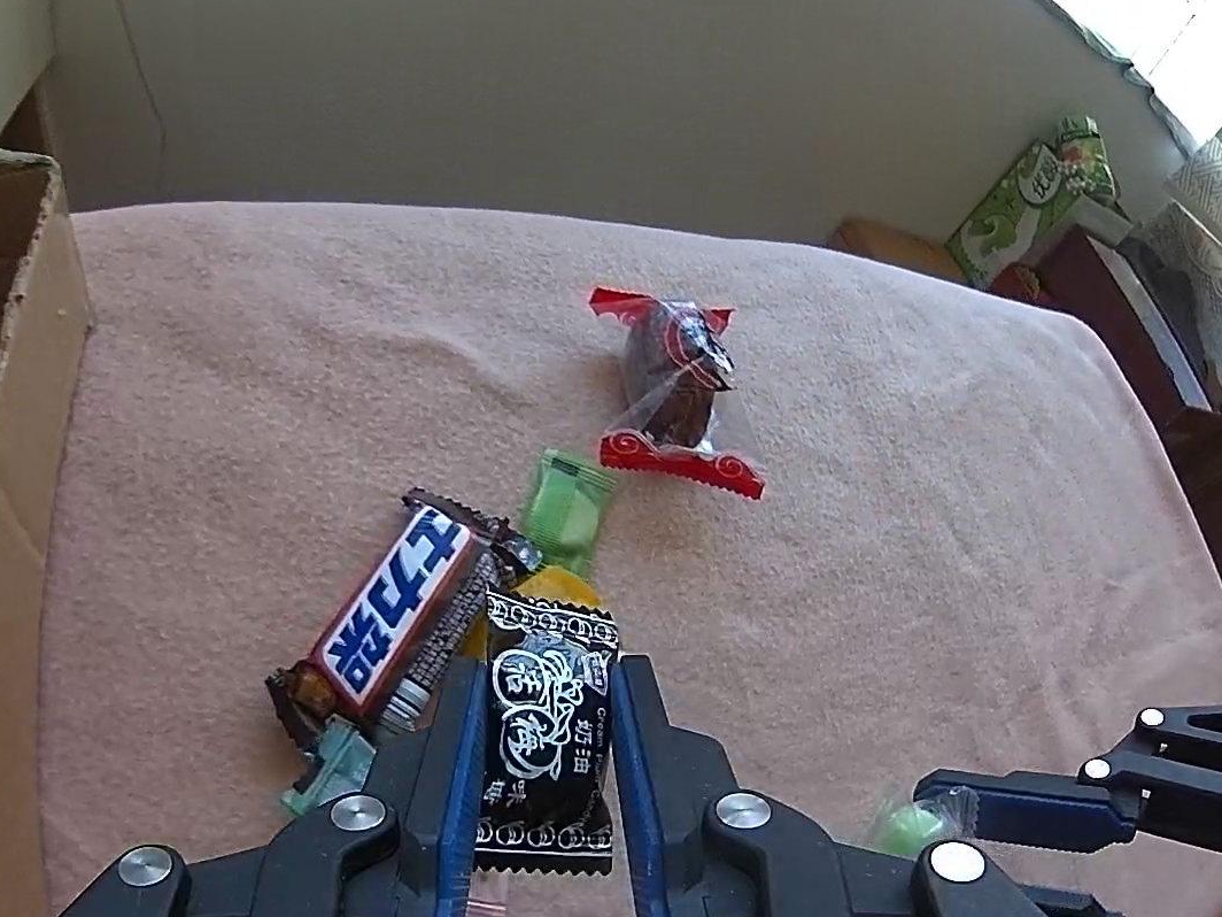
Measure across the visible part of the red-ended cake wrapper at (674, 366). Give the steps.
Physical size ~ 5.9 cm
Opposite edges: (670, 300), (681, 476)
Size in the image = sqrt((681 - 670)**2 + (476 - 300)**2) = 176 px
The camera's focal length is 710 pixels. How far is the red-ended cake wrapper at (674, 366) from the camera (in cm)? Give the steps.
Depth = focal length * physical size / size in the image = 710 * 5.9 / 176 = 23.8 cm
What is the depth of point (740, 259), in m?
0.305
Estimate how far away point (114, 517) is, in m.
0.174
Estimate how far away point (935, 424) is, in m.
0.290
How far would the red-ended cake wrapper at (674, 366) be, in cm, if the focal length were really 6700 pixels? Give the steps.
Depth = focal length * physical size / size in the image = 6700 * 5.9 / 176 = 224.6 cm
